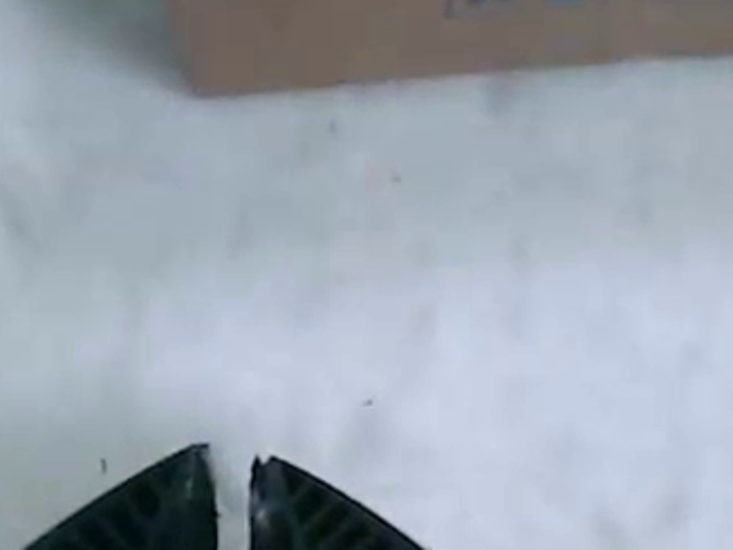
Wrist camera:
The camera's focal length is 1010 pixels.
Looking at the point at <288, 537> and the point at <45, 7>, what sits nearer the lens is the point at <288, 537>.
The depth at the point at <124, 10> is 17.0 cm.
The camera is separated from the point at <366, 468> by 16.7 cm.
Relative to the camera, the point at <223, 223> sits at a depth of 17.1 cm.
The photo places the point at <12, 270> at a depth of 16.4 cm.
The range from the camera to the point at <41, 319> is 16.4 cm.
